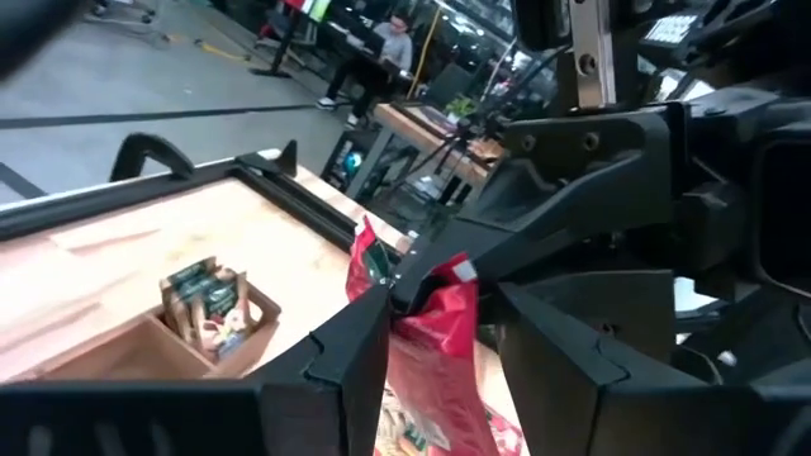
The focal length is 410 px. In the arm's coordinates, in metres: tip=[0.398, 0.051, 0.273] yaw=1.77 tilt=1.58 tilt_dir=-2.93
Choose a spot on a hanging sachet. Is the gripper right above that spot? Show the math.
Hanging sachet: pixel (430, 367)
Going straight down, the gripper lands at: (445, 303)
Error right in the picture ≈ 0.001 m
Error up in the picture ≈ -0.015 m
Picture right, in the arm's axes = (cos(yaw), sin(yaw)) = (cos(1.77), sin(1.77)) = (-0.198, 0.980)
Picture up, in the arm's axes = (-sin(yaw), cos(yaw)) = (-0.980, -0.198)
Move = error right × picture right + error up × picture up = 0.001 × (-0.198, 0.980) + (-0.015) × (-0.980, -0.198) = (0.015, 0.004) m
Goal = tip + move = (0.398, 0.051) + (0.015, 0.004) = (0.413, 0.055) m
Distance to move = √(0.015² + 0.004²) = 0.016 m
Lined up (within 0.02 m)? 0.016 < 0.02, so yes
